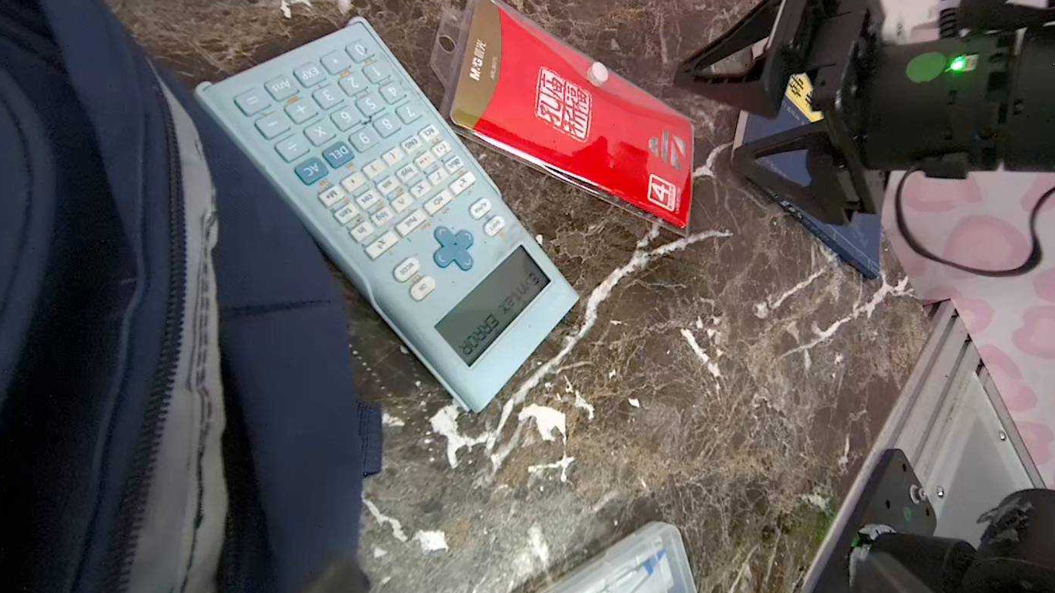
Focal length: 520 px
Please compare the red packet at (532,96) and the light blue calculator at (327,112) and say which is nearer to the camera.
The light blue calculator.
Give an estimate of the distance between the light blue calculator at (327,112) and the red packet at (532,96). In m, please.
~0.111 m.
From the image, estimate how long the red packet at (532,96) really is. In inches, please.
~6.9 in.
